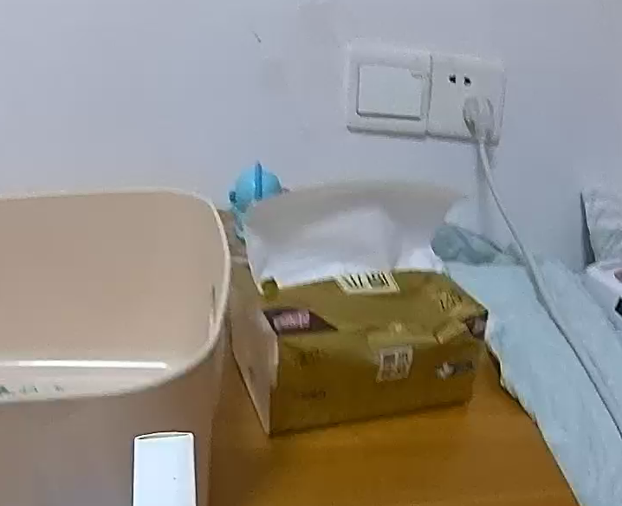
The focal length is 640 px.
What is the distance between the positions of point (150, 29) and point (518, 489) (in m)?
0.506

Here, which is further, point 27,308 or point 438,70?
point 438,70

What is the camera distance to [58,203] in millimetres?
353

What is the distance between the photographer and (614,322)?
51.0 centimetres

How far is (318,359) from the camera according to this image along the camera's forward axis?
1.080 feet

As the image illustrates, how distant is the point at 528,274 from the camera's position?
541 mm

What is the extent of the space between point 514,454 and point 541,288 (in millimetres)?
185

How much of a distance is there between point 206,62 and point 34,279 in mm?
326

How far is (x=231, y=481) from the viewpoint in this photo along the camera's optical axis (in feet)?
1.022

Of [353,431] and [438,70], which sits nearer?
[353,431]

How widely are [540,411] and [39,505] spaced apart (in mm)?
304

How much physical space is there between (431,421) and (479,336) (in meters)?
0.057

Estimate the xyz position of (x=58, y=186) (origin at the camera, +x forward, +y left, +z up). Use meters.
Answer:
(0.631, 0.254, 0.076)

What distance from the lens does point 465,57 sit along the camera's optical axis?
2.126 feet

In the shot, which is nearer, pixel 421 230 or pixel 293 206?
pixel 293 206

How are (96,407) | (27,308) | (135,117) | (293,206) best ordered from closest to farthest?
(96,407) < (293,206) < (27,308) < (135,117)

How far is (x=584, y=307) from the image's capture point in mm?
476

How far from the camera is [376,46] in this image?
24.89 inches

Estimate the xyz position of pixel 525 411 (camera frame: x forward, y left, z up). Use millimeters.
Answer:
(388, -139, -92)

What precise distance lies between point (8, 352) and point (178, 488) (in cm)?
30.3

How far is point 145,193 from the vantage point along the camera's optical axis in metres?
0.359

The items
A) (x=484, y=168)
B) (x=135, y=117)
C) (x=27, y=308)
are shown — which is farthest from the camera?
(x=484, y=168)

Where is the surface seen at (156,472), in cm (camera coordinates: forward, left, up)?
(12.6, 3.2, -4.6)
